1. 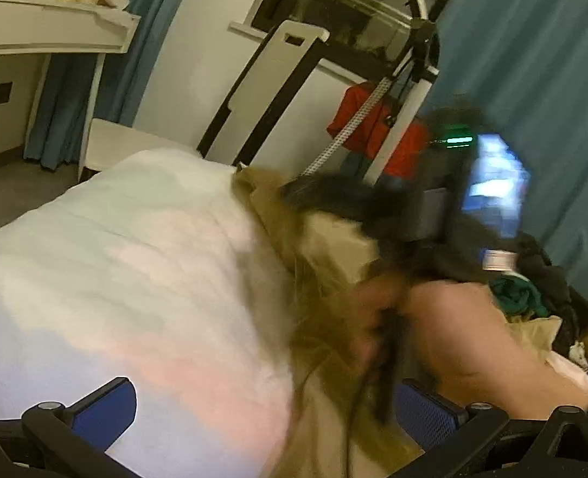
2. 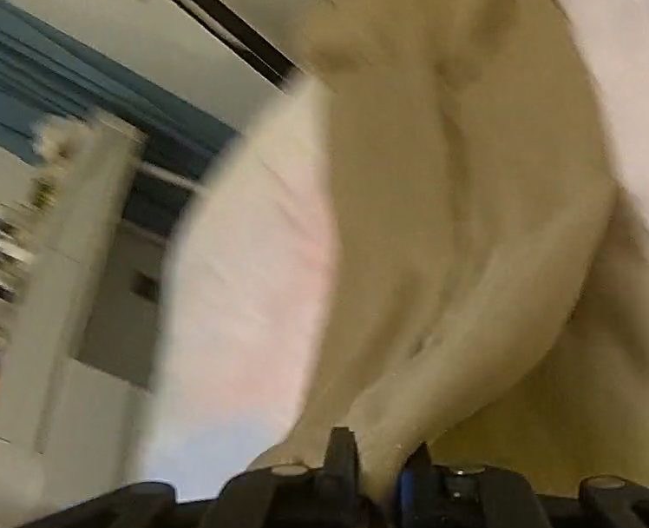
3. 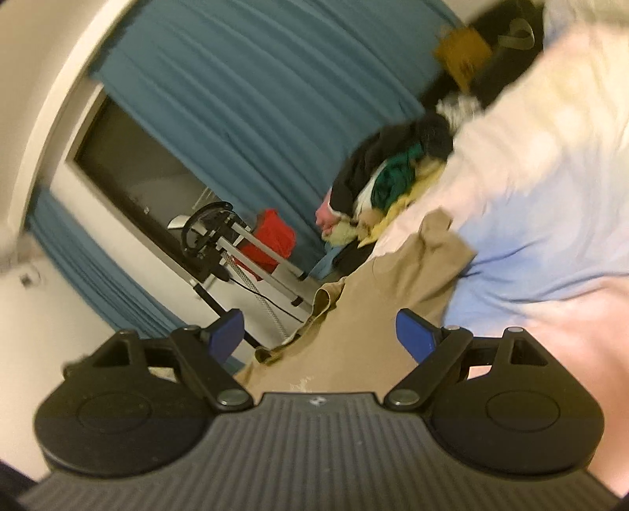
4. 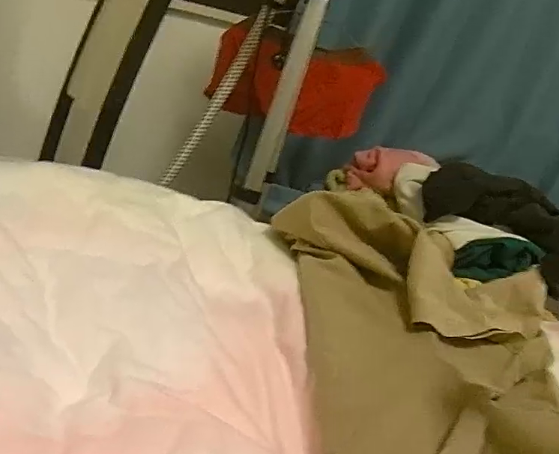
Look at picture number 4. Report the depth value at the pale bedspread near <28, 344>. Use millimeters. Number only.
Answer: 285
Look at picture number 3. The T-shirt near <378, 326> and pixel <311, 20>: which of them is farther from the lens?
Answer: pixel <311, 20>
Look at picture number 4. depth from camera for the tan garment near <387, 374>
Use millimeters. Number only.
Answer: 351
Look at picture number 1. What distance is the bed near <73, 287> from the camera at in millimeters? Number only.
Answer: 245
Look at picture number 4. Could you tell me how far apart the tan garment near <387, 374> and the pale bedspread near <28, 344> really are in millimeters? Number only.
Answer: 225
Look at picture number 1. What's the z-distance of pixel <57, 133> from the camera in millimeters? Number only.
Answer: 1586
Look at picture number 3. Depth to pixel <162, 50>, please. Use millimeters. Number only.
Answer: 1219
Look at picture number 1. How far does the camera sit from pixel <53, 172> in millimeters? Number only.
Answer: 1635
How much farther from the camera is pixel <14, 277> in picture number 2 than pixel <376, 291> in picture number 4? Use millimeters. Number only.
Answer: 1275
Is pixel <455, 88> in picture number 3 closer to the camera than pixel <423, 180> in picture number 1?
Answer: no
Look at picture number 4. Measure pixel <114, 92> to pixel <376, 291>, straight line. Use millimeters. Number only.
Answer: 776
